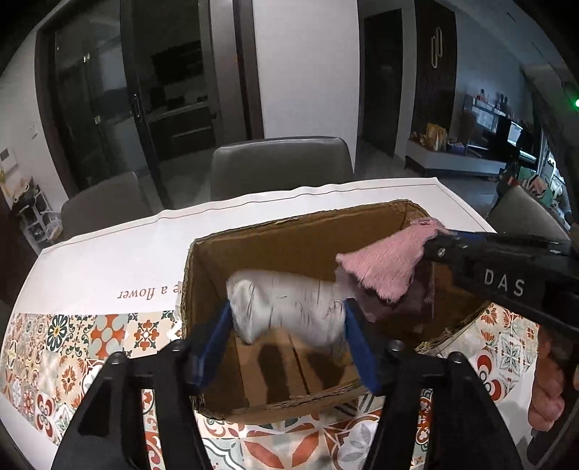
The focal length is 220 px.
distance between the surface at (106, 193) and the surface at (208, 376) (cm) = 66.0
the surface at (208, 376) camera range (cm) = 7.1
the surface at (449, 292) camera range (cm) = 16.8
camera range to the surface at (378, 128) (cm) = 263.5
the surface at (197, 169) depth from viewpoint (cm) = 239.8
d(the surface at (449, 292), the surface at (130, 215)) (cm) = 69.0
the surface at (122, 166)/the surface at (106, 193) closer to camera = surface at (106, 193)
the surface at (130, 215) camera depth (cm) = 50.3
